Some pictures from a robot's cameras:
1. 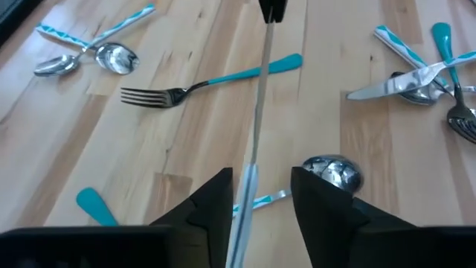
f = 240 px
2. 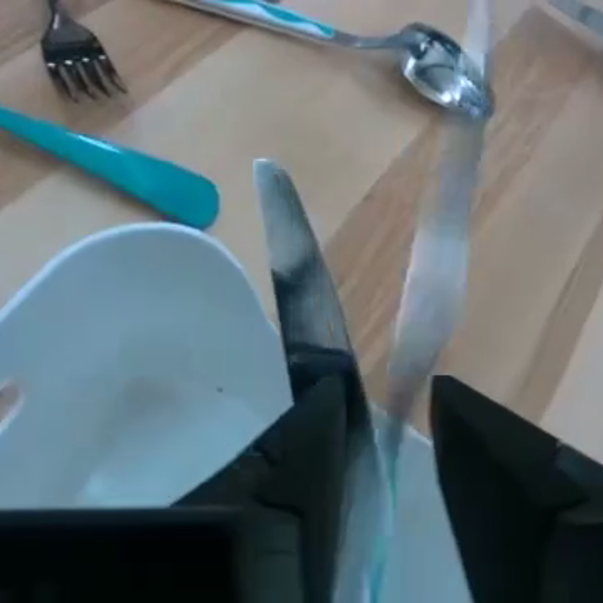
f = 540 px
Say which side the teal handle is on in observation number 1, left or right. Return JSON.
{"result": "left"}
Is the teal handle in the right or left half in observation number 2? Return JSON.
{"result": "left"}
